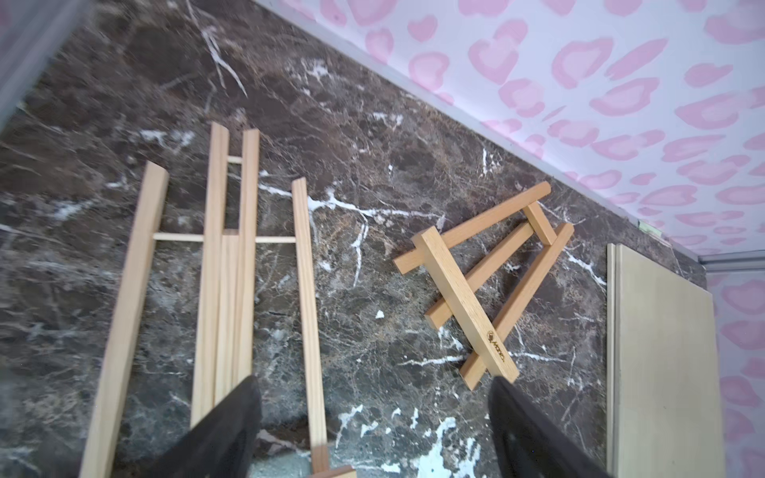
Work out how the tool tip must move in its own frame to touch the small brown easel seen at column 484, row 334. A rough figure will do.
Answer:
Right: 12 cm / down: 14 cm / forward: 16 cm.
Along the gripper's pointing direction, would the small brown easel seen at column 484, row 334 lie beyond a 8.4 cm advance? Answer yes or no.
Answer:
Yes.
